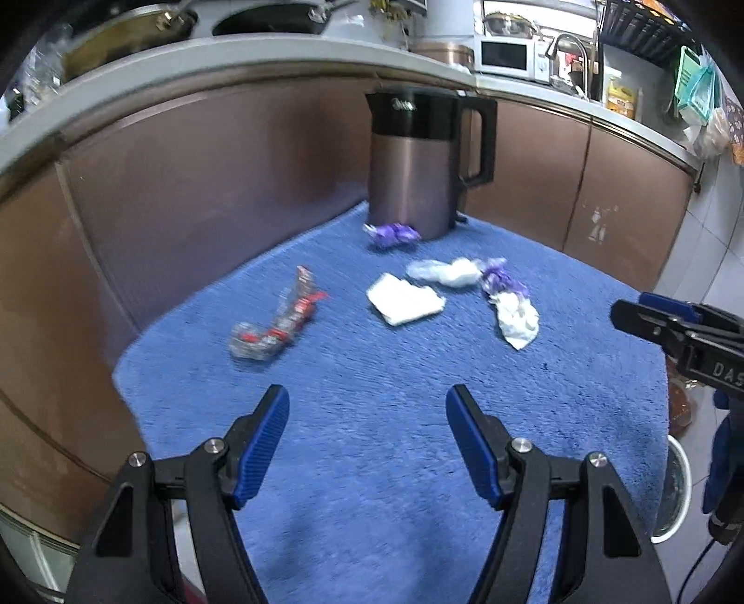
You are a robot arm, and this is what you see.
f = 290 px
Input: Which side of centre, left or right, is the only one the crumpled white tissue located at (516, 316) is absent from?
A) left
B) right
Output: A
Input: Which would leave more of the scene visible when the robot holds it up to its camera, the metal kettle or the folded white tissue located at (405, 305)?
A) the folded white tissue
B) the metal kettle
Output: A
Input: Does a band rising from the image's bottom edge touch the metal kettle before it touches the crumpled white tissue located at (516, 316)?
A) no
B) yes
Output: A
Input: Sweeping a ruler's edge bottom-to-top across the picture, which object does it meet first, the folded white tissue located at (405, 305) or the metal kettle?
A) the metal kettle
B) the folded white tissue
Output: B
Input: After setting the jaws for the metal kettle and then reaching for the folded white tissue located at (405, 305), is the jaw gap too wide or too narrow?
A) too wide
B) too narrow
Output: A
